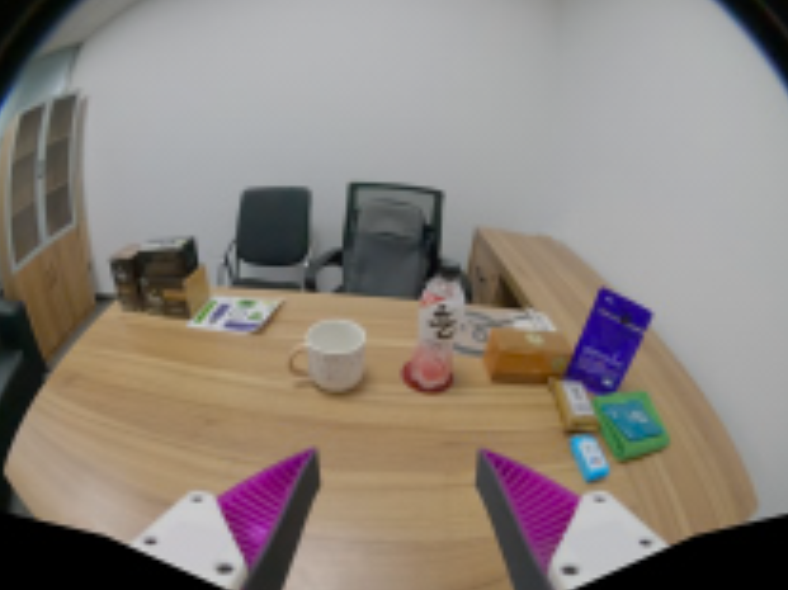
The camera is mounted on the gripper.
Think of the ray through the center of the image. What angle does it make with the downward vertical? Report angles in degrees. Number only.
62
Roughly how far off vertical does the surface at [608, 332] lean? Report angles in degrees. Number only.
9
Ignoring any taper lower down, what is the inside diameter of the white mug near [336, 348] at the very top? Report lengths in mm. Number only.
85
